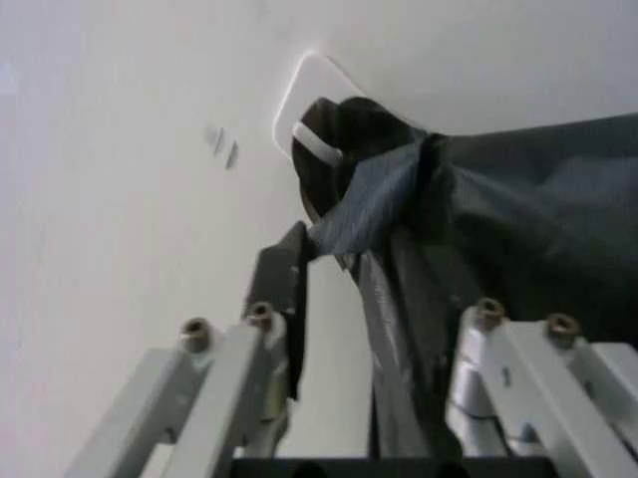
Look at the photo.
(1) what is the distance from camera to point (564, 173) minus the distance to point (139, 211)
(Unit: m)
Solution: Just about -0.127 m.
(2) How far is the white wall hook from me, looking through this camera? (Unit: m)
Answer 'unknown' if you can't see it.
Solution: 0.192 m from the camera.
